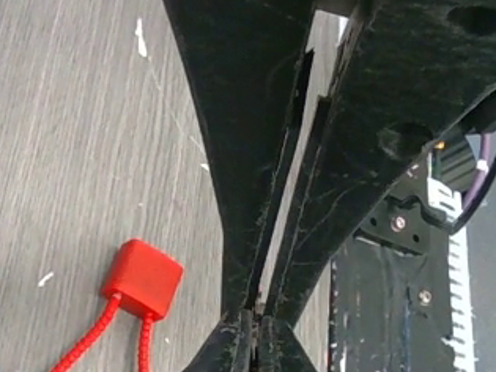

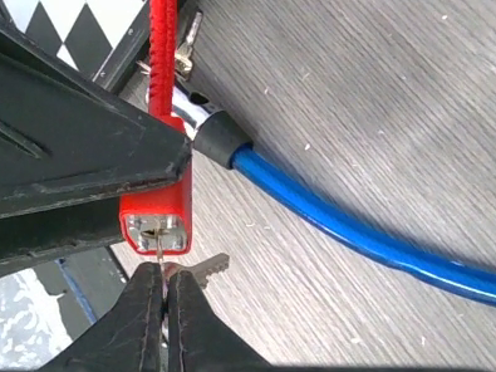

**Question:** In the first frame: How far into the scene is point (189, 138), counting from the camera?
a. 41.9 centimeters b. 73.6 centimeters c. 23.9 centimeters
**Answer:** a

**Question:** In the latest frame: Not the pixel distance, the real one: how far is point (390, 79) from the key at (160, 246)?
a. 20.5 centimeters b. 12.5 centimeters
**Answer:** b

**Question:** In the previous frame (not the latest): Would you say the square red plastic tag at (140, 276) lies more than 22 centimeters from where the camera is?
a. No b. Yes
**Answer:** b

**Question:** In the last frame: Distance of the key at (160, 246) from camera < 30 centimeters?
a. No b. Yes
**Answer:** b

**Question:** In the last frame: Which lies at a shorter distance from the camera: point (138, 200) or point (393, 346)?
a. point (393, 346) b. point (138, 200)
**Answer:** b

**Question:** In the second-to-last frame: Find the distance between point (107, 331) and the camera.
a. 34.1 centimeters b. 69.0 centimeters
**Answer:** a

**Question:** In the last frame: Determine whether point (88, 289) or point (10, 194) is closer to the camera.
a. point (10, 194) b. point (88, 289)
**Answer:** a

